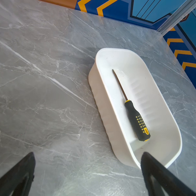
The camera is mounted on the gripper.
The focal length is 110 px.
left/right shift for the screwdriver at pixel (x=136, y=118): Right: 12 centimeters
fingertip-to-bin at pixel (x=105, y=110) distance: 13 centimeters
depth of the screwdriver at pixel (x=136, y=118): 27 centimeters
